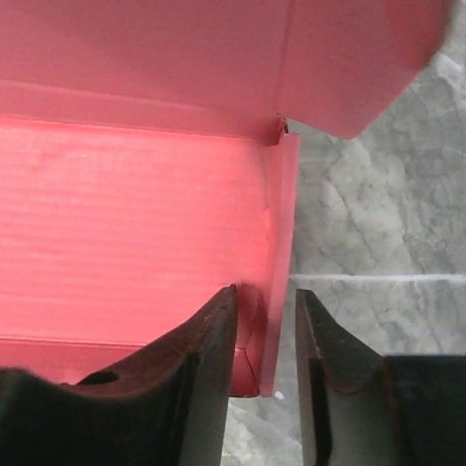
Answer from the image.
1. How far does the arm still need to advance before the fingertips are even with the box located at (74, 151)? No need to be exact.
3 cm
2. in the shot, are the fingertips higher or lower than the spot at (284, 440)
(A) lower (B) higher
B
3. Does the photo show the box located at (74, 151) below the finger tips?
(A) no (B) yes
A
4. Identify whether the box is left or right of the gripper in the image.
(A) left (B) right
A
